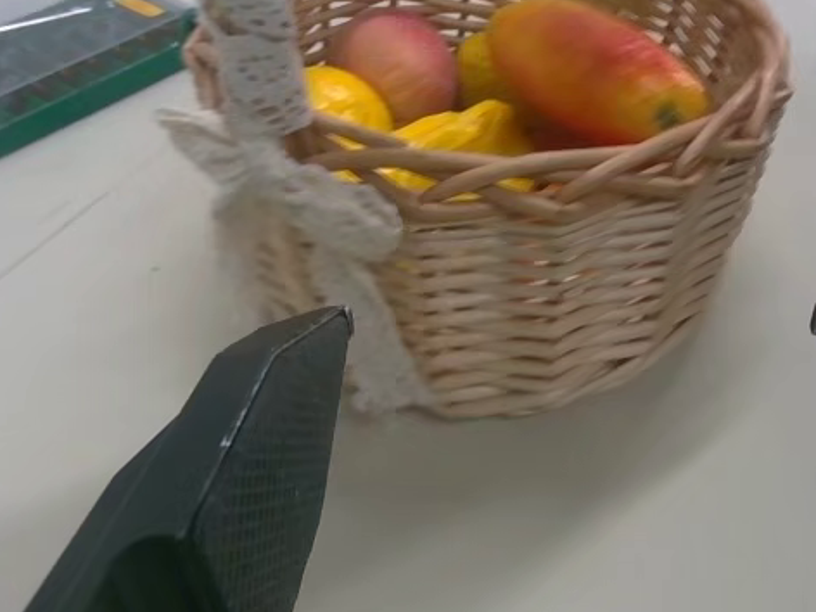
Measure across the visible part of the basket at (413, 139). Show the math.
Actual span: about 14.6 cm
Endpoints: (208, 139), (771, 139)
Span in the image = 771 - 208 = 563 px
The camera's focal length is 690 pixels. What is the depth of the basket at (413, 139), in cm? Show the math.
Depth = focal length * actual span / span in the image = 690 * 14.6 / 563 = 17.9 cm
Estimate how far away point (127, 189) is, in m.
0.32
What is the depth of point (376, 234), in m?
0.16
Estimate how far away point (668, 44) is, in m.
0.29
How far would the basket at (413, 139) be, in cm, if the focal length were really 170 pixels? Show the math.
Depth = focal length * actual span / span in the image = 170 * 14.6 / 563 = 4.4 cm
